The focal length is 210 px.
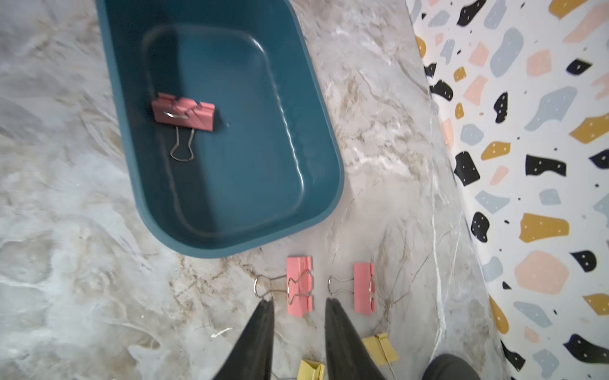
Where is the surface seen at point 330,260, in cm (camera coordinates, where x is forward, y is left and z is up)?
(25.0, -3.6, -7.8)

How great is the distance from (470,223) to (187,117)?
47.8 cm

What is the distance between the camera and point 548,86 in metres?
0.298

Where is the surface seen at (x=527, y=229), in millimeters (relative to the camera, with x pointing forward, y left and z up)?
(326, -349, -58)

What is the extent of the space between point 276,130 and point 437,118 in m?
0.335

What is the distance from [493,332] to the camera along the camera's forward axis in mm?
330

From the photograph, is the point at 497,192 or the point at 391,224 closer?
the point at 391,224

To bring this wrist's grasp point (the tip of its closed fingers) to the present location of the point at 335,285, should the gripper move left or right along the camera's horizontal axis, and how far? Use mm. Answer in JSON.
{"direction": "right", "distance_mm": 40}

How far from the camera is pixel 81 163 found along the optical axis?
180mm

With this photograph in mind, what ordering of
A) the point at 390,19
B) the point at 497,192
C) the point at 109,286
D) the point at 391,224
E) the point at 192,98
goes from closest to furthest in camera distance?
the point at 109,286
the point at 192,98
the point at 391,224
the point at 497,192
the point at 390,19

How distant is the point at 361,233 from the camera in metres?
0.274

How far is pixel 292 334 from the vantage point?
215 mm

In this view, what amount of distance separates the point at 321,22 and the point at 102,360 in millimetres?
440

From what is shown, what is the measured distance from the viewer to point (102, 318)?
0.538 ft

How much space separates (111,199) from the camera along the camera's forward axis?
7.17 inches

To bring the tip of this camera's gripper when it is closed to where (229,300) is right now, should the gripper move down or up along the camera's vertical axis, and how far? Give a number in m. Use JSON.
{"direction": "down", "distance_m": 0.048}

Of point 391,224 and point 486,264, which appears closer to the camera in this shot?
point 391,224

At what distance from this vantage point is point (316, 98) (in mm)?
214

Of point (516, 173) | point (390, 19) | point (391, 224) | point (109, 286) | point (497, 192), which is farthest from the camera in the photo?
point (390, 19)

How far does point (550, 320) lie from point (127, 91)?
1.865ft

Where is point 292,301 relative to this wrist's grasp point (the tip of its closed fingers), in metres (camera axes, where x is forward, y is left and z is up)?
(0.121, 0.009, -0.057)

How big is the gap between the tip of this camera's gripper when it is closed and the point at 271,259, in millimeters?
133

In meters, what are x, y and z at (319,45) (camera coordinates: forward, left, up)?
(0.319, -0.029, 0.200)

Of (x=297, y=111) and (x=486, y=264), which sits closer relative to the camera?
(x=297, y=111)

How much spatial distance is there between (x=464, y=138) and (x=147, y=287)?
51.0 centimetres

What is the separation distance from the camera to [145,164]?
155 mm

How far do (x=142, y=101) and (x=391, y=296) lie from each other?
33.5cm
